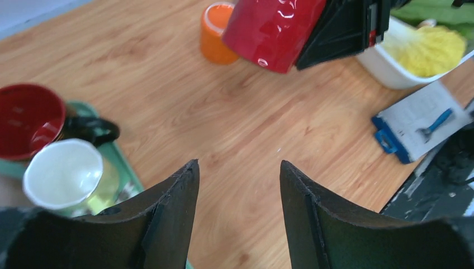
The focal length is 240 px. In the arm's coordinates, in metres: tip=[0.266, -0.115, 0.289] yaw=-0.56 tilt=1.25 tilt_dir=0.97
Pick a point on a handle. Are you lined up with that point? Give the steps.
Handle: pixel (77, 124)
Going straight down, the gripper lands at: (218, 204)
Gap right in the picture ~ -0.196 m
Gap up in the picture ~ 0.090 m
Picture right, in the arm's axes = (cos(yaw), sin(yaw)) = (cos(-0.56), sin(-0.56)) = (0.847, -0.531)
Picture up, in the arm's axes = (-sin(yaw), cos(yaw)) = (0.531, 0.847)
Move = gap right * picture right + gap up * picture up = -0.196 * (0.847, -0.531) + 0.090 * (0.531, 0.847) = (-0.118, 0.180) m
Goal = tip + move = (0.266, -0.115) + (-0.118, 0.180) = (0.148, 0.065) m
Distance to move = sqrt((-0.118)**2 + 0.180**2) = 0.215 m
Lined up (within 0.02 m)? 0.215 >= 0.02, so no
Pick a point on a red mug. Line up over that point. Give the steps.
Red mug: pixel (270, 25)
Going straight down, the gripper lands at: (218, 204)
Gap right in the picture ~ 0.032 m
Gap up in the picture ~ 0.144 m
Picture right, in the arm's axes = (cos(yaw), sin(yaw)) = (cos(-0.56), sin(-0.56)) = (0.847, -0.531)
Picture up, in the arm's axes = (-sin(yaw), cos(yaw)) = (0.531, 0.847)
Move = gap right * picture right + gap up * picture up = 0.032 * (0.847, -0.531) + 0.144 * (0.531, 0.847) = (0.104, 0.105) m
Goal = tip + move = (0.266, -0.115) + (0.104, 0.105) = (0.370, -0.010) m
Distance to move = sqrt(0.104**2 + 0.105**2) = 0.148 m
Lined up before the move (within 0.02 m)? 0.148 >= 0.02, so no
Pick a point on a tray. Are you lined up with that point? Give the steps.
Tray: pixel (12, 170)
Going straight down, the gripper lands at: (218, 204)
Gap right in the picture ~ -0.283 m
Gap up in the picture ~ 0.033 m
Picture right, in the arm's axes = (cos(yaw), sin(yaw)) = (cos(-0.56), sin(-0.56)) = (0.847, -0.531)
Picture up, in the arm's axes = (-sin(yaw), cos(yaw)) = (0.531, 0.847)
Move = gap right * picture right + gap up * picture up = -0.283 * (0.847, -0.531) + 0.033 * (0.531, 0.847) = (-0.222, 0.178) m
Goal = tip + move = (0.266, -0.115) + (-0.222, 0.178) = (0.044, 0.063) m
Distance to move = sqrt((-0.222)**2 + 0.178**2) = 0.285 m
Lined up (within 0.02 m)? 0.285 >= 0.02, so no
